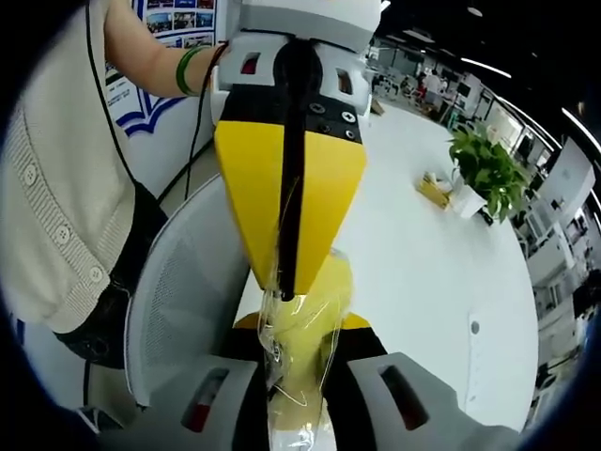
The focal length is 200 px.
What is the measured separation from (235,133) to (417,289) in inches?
19.25

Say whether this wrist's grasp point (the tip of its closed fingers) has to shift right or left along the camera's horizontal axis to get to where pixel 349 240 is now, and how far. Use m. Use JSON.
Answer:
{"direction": "right", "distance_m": 0.105}

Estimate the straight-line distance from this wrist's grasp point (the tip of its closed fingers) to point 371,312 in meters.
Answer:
0.297

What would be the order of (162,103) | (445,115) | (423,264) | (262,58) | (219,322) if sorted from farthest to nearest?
(445,115) > (162,103) > (423,264) > (219,322) > (262,58)

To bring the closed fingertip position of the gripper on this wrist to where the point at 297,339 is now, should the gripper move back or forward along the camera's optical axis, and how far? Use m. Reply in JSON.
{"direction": "back", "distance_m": 0.060}

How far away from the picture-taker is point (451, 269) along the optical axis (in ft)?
1.429

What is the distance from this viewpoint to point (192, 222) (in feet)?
0.986

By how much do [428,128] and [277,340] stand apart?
1709 mm

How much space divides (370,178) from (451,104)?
18.221 ft

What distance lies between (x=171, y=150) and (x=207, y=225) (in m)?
1.559

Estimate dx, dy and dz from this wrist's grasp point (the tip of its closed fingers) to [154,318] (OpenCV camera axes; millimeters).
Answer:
(-230, 88, 80)

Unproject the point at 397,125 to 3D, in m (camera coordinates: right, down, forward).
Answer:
(0.616, -0.621, 1.057)

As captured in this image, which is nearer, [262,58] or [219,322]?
[262,58]

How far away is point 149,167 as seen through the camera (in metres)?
1.176

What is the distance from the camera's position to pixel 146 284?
0.209m

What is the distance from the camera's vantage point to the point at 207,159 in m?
1.898

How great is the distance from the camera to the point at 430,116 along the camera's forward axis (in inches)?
161.59

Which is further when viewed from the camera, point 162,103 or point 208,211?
point 162,103

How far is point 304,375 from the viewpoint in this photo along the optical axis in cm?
6.6

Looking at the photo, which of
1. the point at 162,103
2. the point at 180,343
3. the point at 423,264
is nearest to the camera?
the point at 180,343

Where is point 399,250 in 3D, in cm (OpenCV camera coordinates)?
(25.1, 7.3, 46.2)

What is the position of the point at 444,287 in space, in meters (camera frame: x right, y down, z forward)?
(0.375, 0.173, 0.399)

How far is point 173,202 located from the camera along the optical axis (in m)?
1.473

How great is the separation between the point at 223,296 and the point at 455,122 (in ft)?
19.631

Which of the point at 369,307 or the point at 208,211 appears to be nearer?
the point at 208,211

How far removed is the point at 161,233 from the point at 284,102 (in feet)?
0.959

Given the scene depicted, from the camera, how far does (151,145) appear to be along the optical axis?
3.659 feet
